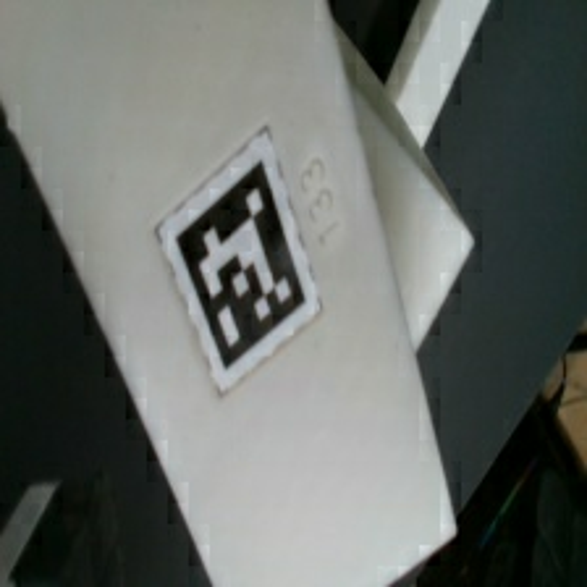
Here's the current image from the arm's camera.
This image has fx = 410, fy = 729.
**Roughly how far is point [171, 381] from point [176, 441] in the actual scene? Roughly is fine.**
~1 centimeter

**Given point [543, 373] and point [171, 381], return the one closer to the camera.**
Point [171, 381] is in front.

**Is it more than 50 centimeters from the camera to point [520, 93]? Reply YES or NO.**
NO

**Camera-to-point [376, 520] range? Roughly is fine.**
I'd say 10 centimeters.

**which is deeper point [417, 341] or point [517, 373]**
Point [517, 373] is the farther one.

**how far apart point [517, 373] and point [417, 341]
Roughly is fine.**
About 21 centimeters apart.

**Can you tell how far point [176, 441] is from the camera? Roughly is fine.**
9 centimeters.

**dist point [543, 373] to point [520, 93]? Roughly is fine.**
It's about 12 centimeters.

